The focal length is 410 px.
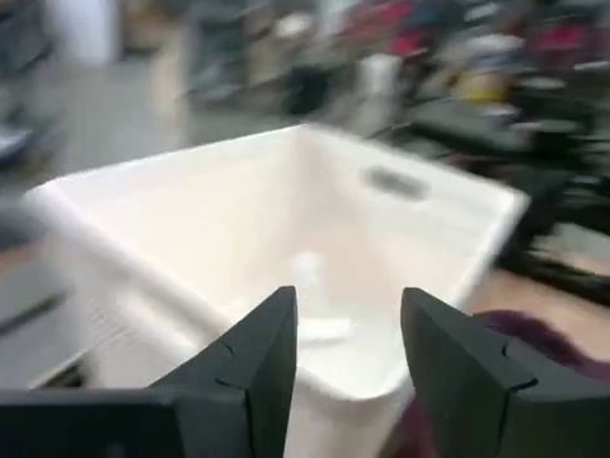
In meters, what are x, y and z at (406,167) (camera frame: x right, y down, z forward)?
(0.124, -0.075, 0.503)

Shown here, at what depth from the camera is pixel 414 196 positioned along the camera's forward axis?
0.499m

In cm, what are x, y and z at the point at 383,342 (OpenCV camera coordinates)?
(9.4, 13.6, 48.9)

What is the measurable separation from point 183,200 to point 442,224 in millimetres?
291

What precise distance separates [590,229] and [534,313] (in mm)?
359

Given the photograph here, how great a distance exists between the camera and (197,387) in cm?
5.8

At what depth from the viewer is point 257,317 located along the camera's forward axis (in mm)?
86

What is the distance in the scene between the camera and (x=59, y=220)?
28.8 cm

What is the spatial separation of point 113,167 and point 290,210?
26.6 centimetres

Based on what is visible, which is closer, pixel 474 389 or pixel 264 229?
pixel 474 389

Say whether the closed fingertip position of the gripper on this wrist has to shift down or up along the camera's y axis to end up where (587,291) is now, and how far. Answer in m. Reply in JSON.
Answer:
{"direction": "down", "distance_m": 0.085}

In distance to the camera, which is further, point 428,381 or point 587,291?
point 587,291

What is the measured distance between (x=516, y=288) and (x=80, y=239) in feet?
2.146

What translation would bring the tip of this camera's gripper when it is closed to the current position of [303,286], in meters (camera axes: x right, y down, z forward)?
(-0.015, 0.055, 0.428)

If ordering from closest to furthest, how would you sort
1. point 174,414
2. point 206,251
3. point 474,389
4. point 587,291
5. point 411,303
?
1. point 174,414
2. point 474,389
3. point 411,303
4. point 206,251
5. point 587,291

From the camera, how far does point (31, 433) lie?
36 mm

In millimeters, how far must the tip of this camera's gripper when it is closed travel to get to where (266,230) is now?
432

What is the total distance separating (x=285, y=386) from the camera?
0.084m

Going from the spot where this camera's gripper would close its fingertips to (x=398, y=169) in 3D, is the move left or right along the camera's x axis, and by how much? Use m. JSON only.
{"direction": "right", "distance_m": 0.104}

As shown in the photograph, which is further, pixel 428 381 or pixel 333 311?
pixel 333 311

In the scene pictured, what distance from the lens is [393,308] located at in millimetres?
518

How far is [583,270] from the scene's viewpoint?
70.6 centimetres

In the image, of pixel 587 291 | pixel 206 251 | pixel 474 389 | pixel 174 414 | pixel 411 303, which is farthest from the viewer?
pixel 587 291

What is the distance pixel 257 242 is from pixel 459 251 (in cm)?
24.5

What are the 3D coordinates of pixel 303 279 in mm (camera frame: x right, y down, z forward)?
(-2, 66, 544)

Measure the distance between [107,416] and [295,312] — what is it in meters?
0.064

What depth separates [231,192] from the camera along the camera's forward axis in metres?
0.467
